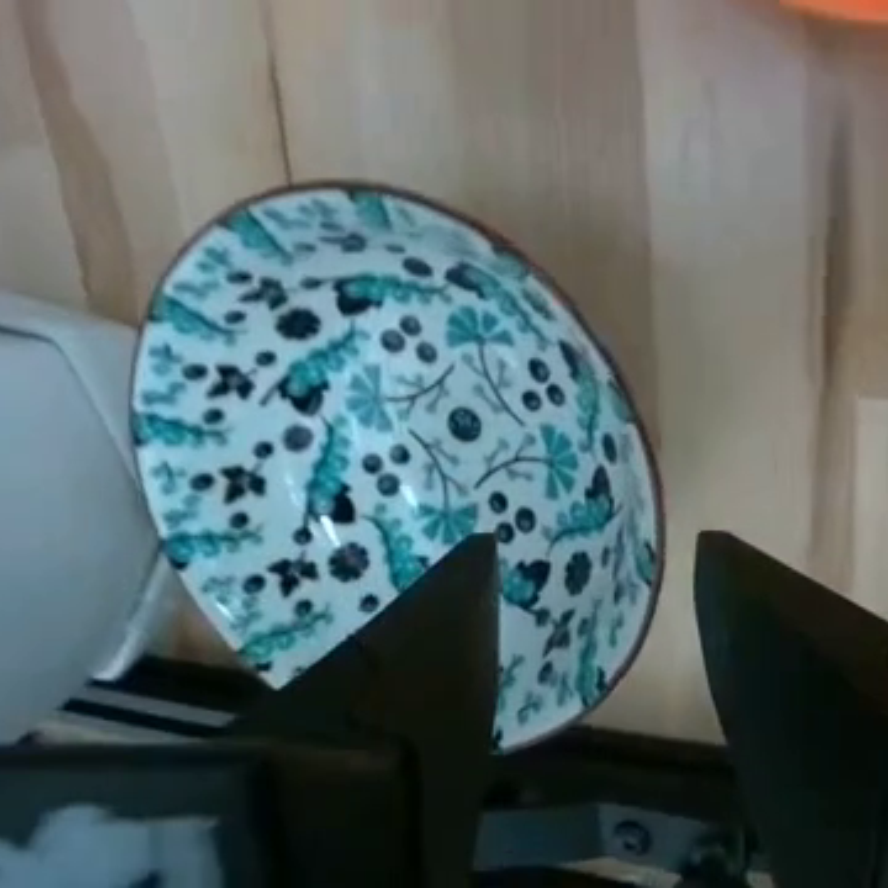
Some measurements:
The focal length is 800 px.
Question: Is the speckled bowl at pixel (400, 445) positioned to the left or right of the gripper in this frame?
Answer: left

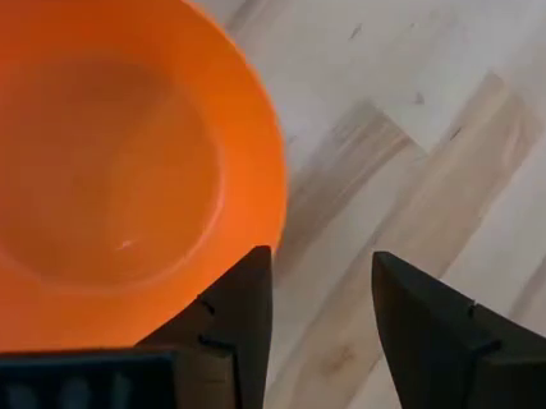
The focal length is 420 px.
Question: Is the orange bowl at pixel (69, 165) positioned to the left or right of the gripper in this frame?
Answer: left

